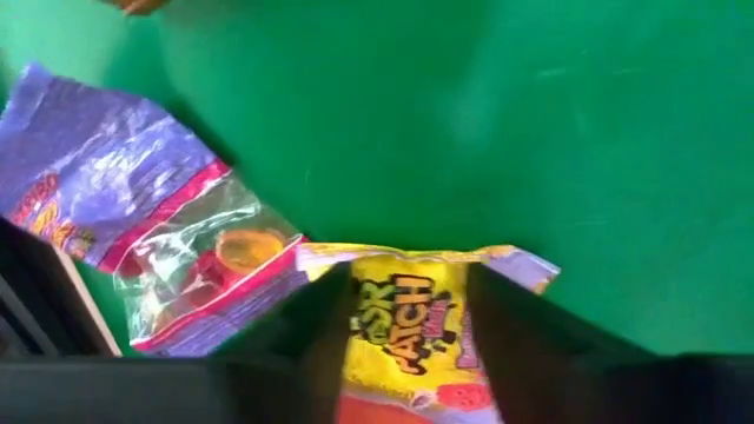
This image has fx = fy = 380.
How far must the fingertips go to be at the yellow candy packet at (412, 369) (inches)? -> 1.0
